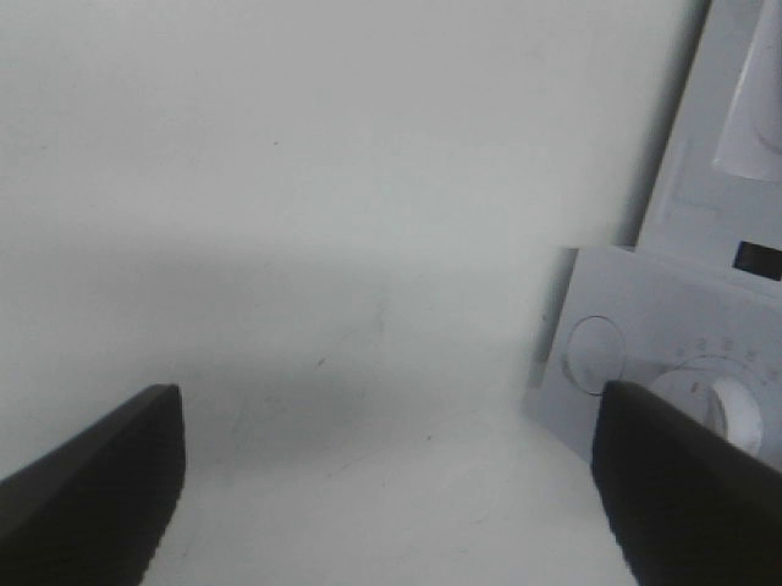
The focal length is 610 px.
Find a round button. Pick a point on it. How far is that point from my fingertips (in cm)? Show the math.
Where the fingertips would meet: at (391, 427), depth ≈ 12.0 cm
Round button: at (595, 344), depth ≈ 28.2 cm
Ahead = object depth - fingertip depth = 28.2 - 12.0 = 16.2 cm
Right of the fingertips ≈ 9.4 cm
Down from the fingertips ≈ 0.4 cm
Total distance = √(ahead² + right² + down²) = √(16.2² + 9.4² + 0.4²) = 18.7 cm
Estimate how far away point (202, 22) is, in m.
0.224
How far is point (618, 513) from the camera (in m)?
0.112
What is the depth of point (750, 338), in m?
0.214
